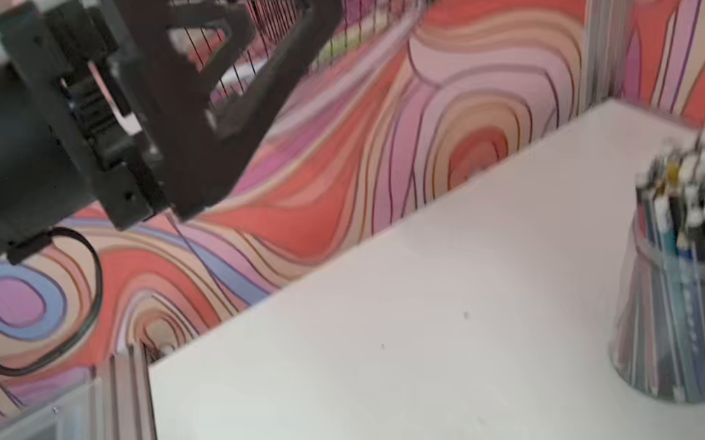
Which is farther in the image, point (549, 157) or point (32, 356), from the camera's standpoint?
point (549, 157)

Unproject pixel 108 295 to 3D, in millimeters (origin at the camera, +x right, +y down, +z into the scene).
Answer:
(-321, 92, 573)

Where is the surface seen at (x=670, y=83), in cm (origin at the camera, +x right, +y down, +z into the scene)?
(39.1, -15.2, 67.7)

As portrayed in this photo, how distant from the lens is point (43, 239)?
179mm

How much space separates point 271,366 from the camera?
1.739ft

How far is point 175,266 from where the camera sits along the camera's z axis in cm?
59.7

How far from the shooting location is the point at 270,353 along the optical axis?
21.38 inches

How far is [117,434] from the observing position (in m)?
0.508

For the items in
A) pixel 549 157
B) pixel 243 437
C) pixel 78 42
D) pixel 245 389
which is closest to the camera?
pixel 78 42

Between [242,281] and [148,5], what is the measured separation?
55.3cm

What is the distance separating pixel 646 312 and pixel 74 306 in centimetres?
60.7

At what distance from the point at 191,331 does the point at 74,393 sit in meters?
0.175

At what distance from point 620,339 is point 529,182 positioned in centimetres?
26.2

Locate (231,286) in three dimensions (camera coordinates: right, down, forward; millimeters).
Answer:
(-175, 90, 649)

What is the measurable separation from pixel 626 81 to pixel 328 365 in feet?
1.828

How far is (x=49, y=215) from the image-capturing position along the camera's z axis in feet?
0.515

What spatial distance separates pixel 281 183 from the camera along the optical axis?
0.617 meters

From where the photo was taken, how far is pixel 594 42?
2.352ft

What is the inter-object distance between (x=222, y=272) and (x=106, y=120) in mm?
510

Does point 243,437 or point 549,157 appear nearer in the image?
point 243,437

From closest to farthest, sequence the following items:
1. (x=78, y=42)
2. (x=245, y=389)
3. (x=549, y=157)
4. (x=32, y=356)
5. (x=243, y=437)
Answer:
(x=78, y=42) → (x=243, y=437) → (x=245, y=389) → (x=32, y=356) → (x=549, y=157)

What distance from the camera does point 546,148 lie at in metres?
0.689
